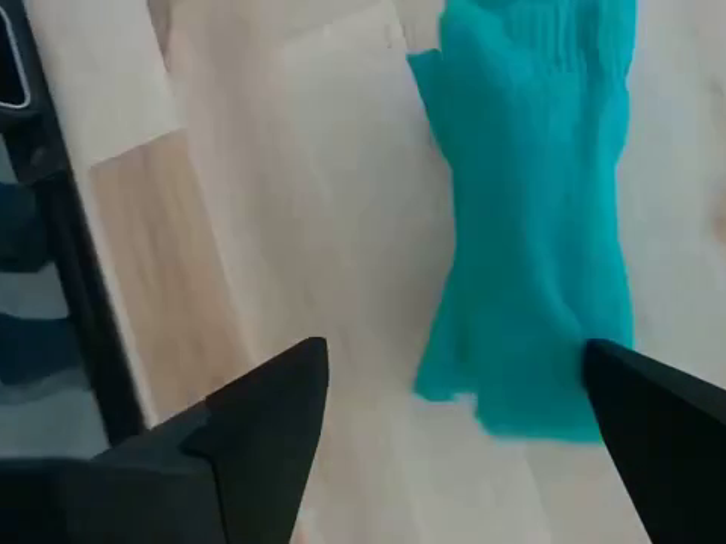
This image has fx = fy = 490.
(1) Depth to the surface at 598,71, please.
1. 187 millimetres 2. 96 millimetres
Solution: 2.
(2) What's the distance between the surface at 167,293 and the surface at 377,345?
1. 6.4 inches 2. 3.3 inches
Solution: 2.
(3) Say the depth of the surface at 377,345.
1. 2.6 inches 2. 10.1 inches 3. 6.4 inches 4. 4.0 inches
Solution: 3.
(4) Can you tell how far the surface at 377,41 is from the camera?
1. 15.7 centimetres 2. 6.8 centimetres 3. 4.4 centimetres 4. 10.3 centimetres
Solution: 1.
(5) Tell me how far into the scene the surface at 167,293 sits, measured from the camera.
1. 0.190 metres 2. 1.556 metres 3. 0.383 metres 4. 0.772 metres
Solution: 1.
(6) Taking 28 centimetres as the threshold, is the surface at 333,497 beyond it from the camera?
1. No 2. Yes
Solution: 1.
